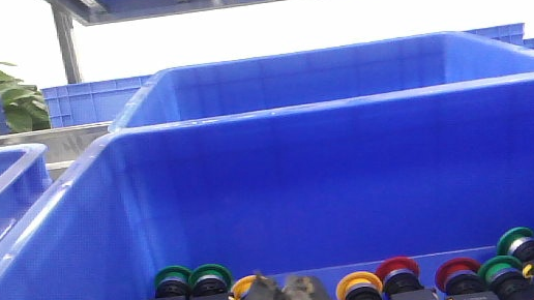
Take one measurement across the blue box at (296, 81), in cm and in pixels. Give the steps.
Physical span ≈ 42.7 cm
Edge pixels: (127, 104), (528, 50)
Span in the image = sqrt((528 - 127)^2 + (104 - 50)^2) = 405 px
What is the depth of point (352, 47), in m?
0.723
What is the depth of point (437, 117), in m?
0.430
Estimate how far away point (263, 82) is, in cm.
73.2
